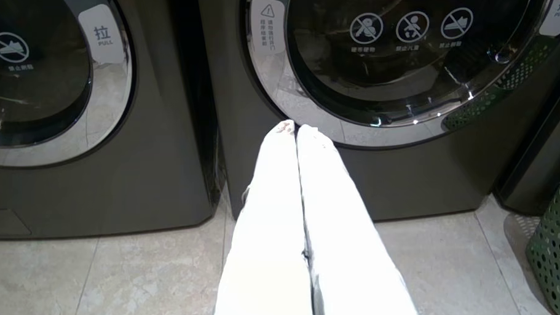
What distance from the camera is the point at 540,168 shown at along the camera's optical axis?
3.190ft

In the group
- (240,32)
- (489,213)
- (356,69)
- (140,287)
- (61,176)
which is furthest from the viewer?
(489,213)

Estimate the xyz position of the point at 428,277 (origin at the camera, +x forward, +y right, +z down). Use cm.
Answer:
(96.8, 34.6, 28.2)

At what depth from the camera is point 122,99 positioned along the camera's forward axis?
726 millimetres

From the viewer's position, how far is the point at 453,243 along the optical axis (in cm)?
103.1

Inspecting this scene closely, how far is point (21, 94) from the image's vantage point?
2.313 ft

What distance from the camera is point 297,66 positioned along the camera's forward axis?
0.702 metres

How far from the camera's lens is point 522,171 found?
100.2 centimetres

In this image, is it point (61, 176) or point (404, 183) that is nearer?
point (61, 176)

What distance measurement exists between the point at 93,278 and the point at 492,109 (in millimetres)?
963

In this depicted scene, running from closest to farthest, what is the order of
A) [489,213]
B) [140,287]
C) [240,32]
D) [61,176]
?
1. [240,32]
2. [61,176]
3. [140,287]
4. [489,213]

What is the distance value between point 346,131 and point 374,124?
2.16 inches

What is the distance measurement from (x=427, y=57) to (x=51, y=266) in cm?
97.4

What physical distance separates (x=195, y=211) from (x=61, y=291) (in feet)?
1.210

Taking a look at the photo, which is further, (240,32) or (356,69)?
(356,69)

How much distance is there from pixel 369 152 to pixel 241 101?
0.971ft

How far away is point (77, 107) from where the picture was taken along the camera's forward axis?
73.0cm

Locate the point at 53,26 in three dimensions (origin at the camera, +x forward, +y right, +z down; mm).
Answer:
(621, -357, -207)

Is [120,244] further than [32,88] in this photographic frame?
Yes

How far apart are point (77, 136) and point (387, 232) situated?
2.497 ft

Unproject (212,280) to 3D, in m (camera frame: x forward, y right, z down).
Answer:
(0.963, -0.163, 0.295)

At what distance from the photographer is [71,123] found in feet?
2.445

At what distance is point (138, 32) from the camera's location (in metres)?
0.651
